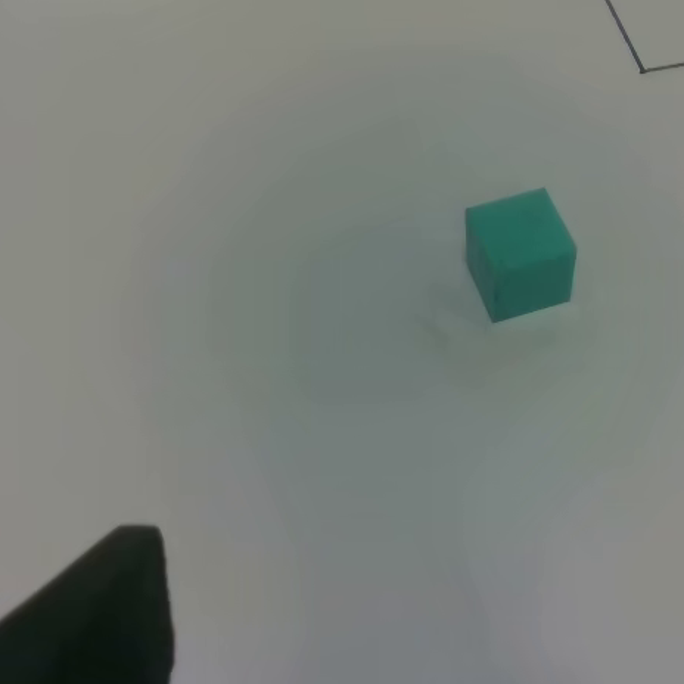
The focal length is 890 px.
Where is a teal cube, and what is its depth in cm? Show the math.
Location: (521, 252)
Endpoints: (504, 198), (537, 310)
Size in the image = √((537 − 504)² + (310 − 198)²) = 117 px
Real size ≈ 5.4 cm
Depth = focal length × real size ÷ size in the image = 890 × 5.4 ÷ 117 = 41.1 cm
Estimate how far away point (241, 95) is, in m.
0.510
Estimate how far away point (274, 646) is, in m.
0.334
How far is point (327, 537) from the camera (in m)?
0.359
